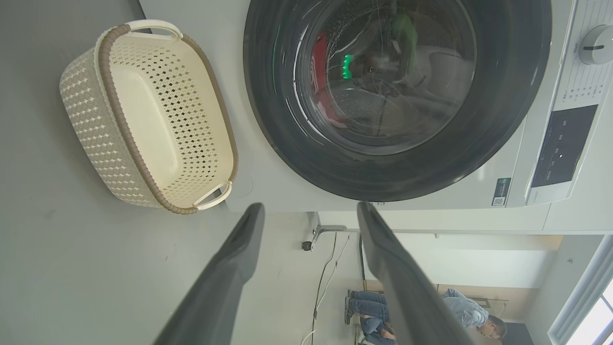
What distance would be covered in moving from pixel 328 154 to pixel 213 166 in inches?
10.03

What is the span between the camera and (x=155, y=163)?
20.51 inches

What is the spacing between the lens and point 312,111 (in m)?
0.512

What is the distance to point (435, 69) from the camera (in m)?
0.419

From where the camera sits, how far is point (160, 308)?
492mm

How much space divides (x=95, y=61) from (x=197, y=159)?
0.880 feet

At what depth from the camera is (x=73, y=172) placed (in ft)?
1.211

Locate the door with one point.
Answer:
(505,94)

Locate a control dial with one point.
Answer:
(595, 43)

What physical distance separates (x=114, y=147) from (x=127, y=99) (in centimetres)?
20.8

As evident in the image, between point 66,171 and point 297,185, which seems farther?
point 297,185

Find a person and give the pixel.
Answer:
(469, 312)

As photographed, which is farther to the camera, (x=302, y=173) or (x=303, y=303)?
(x=303, y=303)

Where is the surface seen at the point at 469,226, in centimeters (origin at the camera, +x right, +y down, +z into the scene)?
(79.4, 26.3, 113.0)

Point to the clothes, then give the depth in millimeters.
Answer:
(321, 74), 485 millimeters

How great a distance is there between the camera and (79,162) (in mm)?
380

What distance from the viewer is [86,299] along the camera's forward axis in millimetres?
358

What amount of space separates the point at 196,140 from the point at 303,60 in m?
0.280

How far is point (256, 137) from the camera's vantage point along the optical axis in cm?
51.1

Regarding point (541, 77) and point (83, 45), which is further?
point (83, 45)

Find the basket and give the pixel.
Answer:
[87, 118]

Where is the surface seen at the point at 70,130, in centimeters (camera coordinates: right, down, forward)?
(-38.2, -6.9, 37.1)
